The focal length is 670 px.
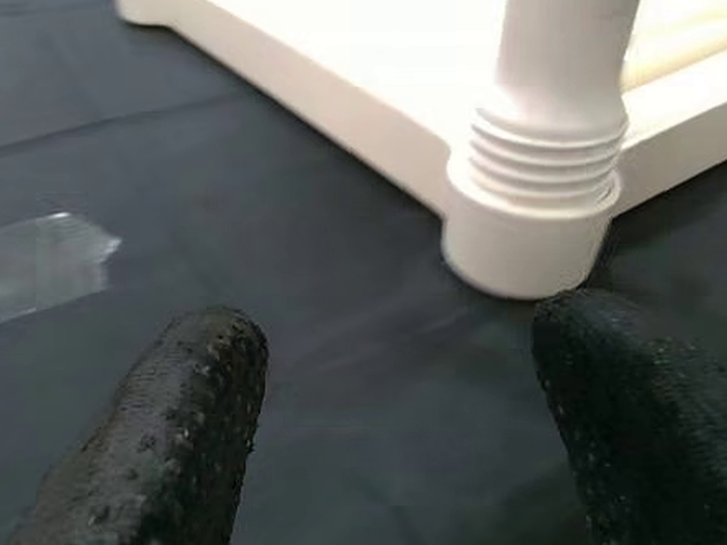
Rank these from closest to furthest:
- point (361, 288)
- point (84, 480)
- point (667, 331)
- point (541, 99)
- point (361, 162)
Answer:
point (84, 480) → point (667, 331) → point (541, 99) → point (361, 288) → point (361, 162)

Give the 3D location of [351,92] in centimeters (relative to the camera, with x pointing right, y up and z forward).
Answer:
(-0.5, 7.7, 28.0)

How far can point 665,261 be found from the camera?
245 millimetres

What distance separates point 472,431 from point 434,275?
0.067 meters

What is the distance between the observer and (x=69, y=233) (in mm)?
244

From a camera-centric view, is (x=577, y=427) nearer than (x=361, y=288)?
Yes

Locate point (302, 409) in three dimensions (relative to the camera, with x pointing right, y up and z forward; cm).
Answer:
(-1.7, -3.9, 18.6)

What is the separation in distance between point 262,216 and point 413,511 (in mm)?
135

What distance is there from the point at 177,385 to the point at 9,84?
330 millimetres

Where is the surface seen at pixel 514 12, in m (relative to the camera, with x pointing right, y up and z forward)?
(0.043, 0.073, 0.183)

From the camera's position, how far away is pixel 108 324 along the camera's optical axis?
0.684 ft

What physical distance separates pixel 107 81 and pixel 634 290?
0.278m

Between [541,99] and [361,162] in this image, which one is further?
[361,162]

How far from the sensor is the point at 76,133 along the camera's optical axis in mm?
301

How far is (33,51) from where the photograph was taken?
1.211 feet

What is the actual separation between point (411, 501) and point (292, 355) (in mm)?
60

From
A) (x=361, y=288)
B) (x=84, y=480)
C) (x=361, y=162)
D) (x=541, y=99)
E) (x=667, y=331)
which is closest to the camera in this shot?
(x=84, y=480)

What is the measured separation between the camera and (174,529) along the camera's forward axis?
60 mm

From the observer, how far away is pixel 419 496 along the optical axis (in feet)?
0.543

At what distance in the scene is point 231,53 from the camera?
13.92 inches

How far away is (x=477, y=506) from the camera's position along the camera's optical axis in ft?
0.537

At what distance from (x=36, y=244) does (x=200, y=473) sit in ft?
0.660

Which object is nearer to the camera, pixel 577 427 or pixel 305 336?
pixel 577 427
